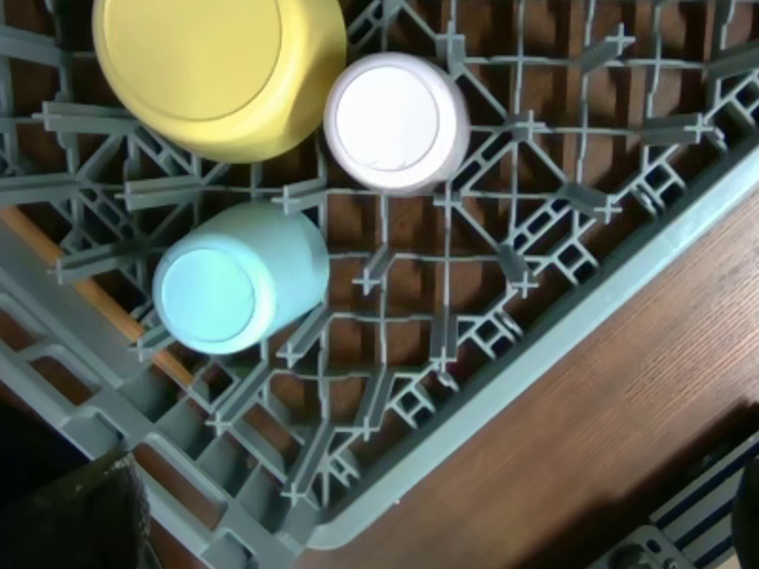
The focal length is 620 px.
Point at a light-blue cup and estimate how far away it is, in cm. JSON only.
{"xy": [240, 278], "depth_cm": 27.8}
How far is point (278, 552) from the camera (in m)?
0.351
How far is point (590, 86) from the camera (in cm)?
35.7
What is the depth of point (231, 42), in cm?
27.3
